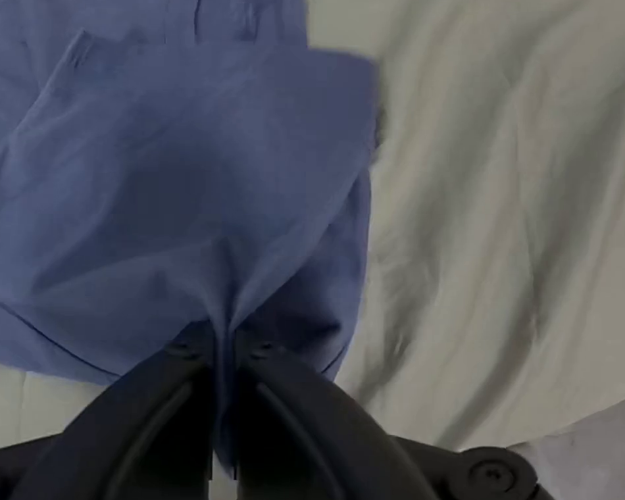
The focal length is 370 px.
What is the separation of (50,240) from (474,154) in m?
0.200

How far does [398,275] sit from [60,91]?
203 millimetres

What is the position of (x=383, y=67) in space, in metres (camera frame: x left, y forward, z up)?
(-0.039, 0.171, 0.088)

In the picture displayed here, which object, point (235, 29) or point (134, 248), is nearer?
point (134, 248)

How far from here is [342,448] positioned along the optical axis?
0.063 metres

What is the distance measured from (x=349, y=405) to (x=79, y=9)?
0.283 metres

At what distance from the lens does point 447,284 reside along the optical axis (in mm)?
148

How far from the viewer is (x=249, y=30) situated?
17.7cm

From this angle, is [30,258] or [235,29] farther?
[235,29]

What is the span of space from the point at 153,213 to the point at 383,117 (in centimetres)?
11.2

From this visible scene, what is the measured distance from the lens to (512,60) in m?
0.173

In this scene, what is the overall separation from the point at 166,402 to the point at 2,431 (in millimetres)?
141

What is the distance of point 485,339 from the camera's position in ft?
0.469

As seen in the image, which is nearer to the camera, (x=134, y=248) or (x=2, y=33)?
(x=134, y=248)

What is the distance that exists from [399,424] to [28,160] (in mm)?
216

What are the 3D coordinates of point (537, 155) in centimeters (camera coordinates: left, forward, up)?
(-11.0, 16.0, 3.8)

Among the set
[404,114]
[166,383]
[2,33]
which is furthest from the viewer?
[2,33]

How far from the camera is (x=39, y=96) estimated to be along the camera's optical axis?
16.3 centimetres

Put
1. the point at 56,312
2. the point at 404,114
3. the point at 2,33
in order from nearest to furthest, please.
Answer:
1. the point at 56,312
2. the point at 404,114
3. the point at 2,33

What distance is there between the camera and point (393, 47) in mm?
174

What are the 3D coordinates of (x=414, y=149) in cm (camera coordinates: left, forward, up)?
(-4.7, 16.0, 4.3)

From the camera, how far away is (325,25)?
0.179 meters

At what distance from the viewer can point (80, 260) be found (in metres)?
0.143
